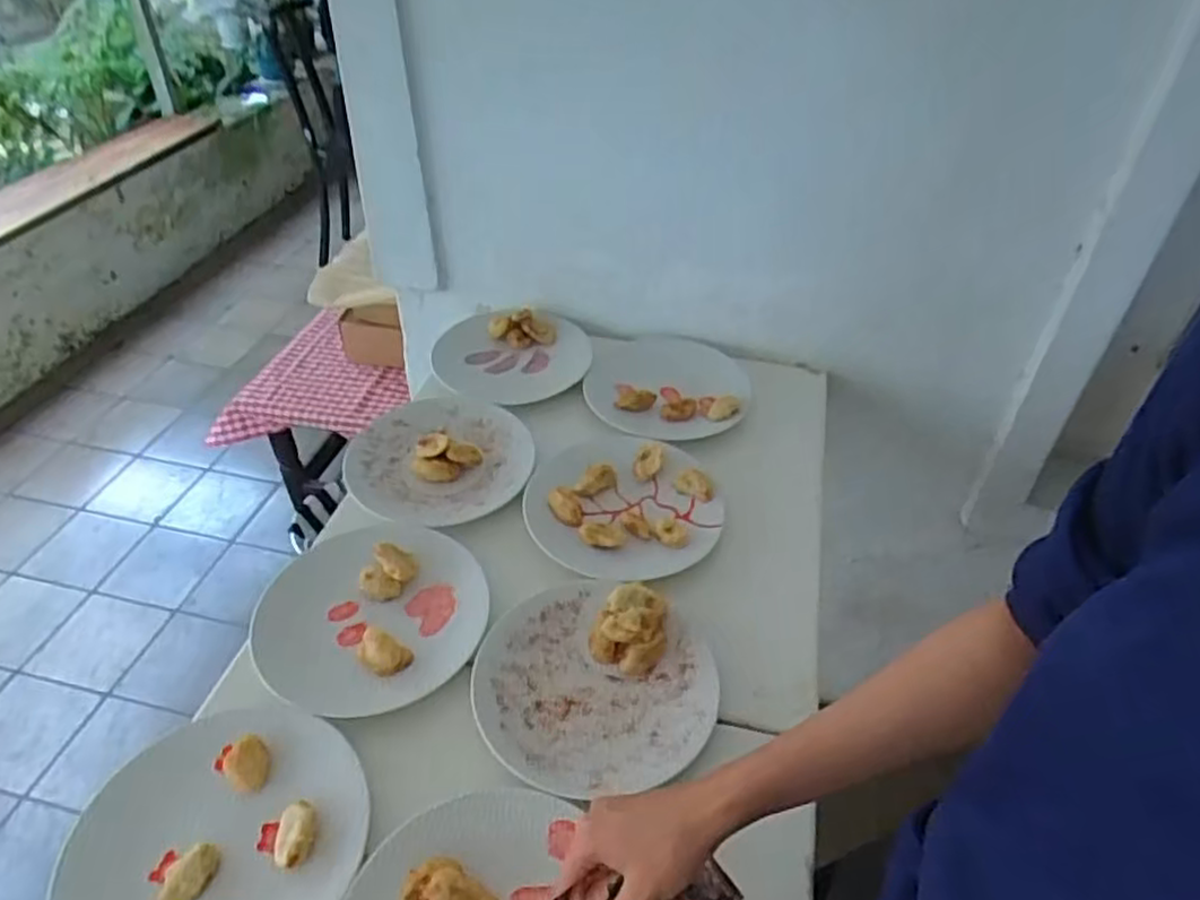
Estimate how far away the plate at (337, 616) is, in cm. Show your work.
Opposite edges: (251, 619), (489, 617)
Physical size ≈ 21.3 cm
Size in the image = √((489 − 251)² + (619 − 617)²) = 238 px
Focal length ≈ 770 px
Distance = focal length × physical size / size in the image = 770 × 21.3 / 238 = 68.9 cm
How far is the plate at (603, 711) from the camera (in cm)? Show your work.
Opposite edges: (470, 690), (720, 690)
Physical size ≈ 20.9 cm
Size in the image = 720 − 470 = 250 px
Distance = focal length × physical size / size in the image = 770 × 20.9 / 250 = 64.4 cm
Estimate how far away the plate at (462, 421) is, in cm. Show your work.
Opposite edges: (343, 461), (535, 461)
Physical size ≈ 20.9 cm
Size in the image = 535 − 343 = 192 px
Distance = focal length × physical size / size in the image = 770 × 20.9 / 192 = 83.8 cm
